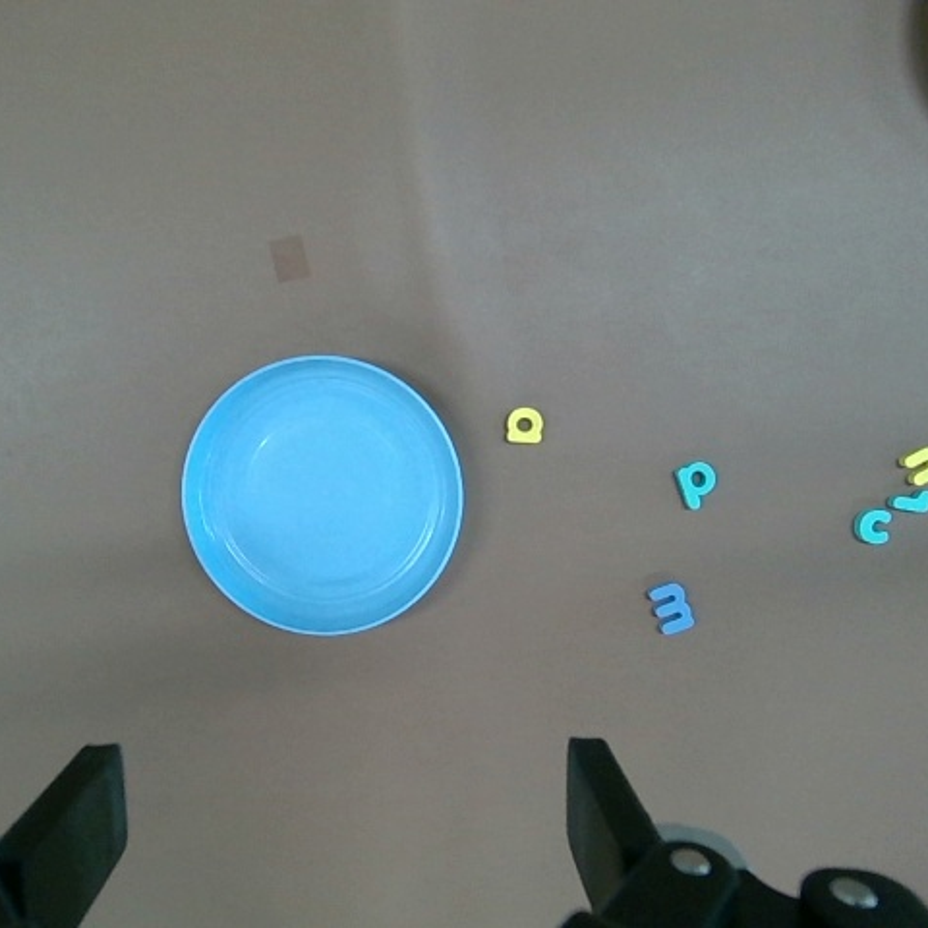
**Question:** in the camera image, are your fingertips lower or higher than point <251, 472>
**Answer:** lower

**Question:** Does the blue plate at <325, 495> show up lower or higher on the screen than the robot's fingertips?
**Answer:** higher

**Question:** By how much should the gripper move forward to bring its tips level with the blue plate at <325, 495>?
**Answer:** 38.2cm

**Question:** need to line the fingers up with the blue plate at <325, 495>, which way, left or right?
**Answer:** left

